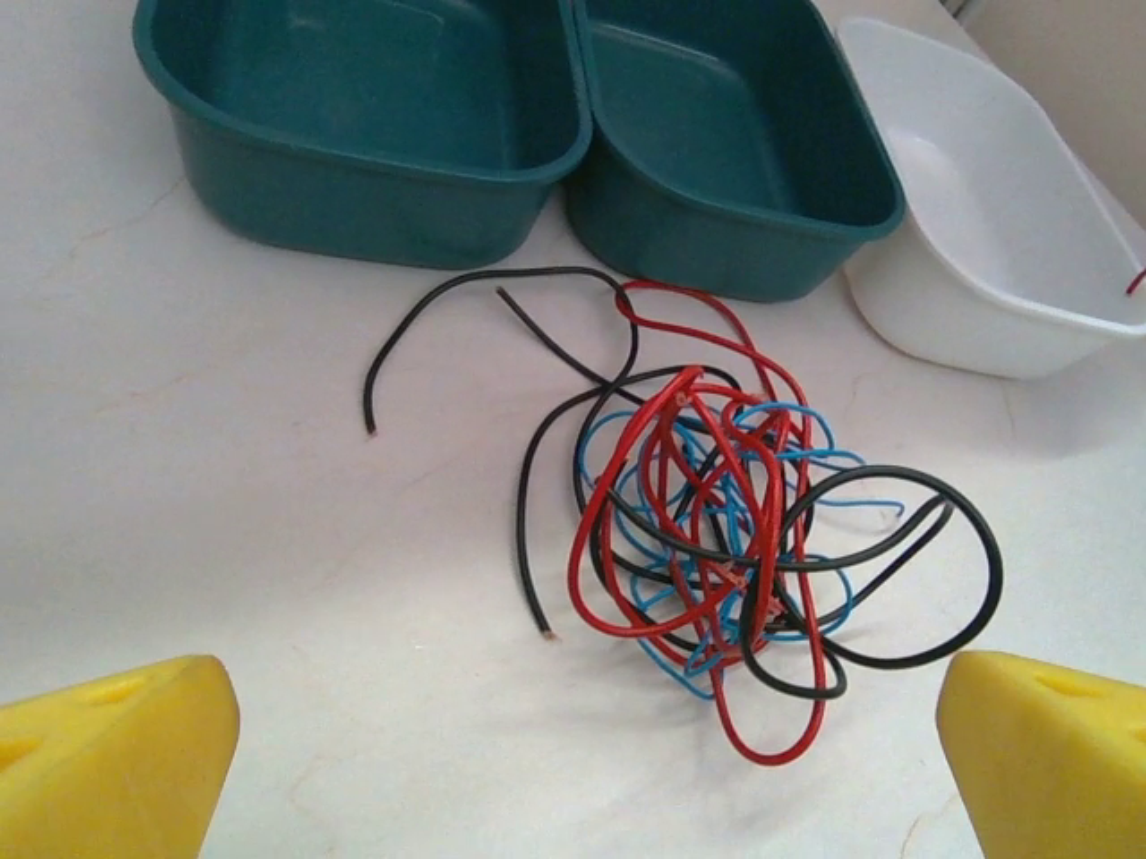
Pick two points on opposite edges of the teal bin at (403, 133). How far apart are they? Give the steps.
Real span ≈ 14.8 cm
Edges: (178, 134), (590, 134)
Span in pixels = 590 - 178 = 412 px
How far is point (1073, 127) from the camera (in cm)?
67.3
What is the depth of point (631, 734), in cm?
23.0
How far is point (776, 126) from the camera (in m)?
0.439
